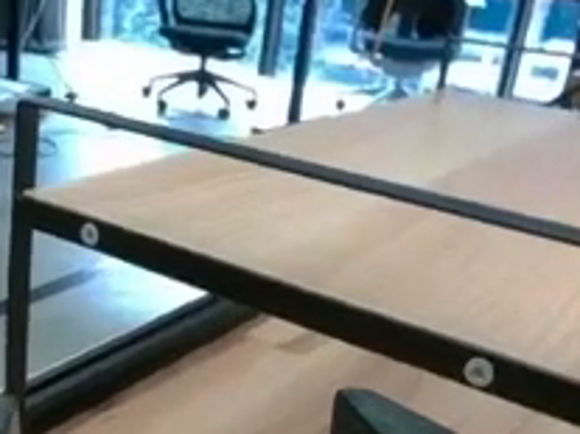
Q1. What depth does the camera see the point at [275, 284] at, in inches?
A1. In this image, the depth of the point at [275, 284] is roughly 10.9 in.

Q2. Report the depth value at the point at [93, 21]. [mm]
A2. Along the camera's viewing axis, the point at [93, 21] is 5515 mm out.

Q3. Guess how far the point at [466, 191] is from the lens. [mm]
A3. The point at [466, 191] is at a depth of 384 mm.

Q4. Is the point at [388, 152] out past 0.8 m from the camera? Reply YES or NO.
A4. NO

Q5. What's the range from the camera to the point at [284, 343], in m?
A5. The distance between the lens and the point at [284, 343] is 0.585 m.

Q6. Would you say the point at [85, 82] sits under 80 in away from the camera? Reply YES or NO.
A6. NO

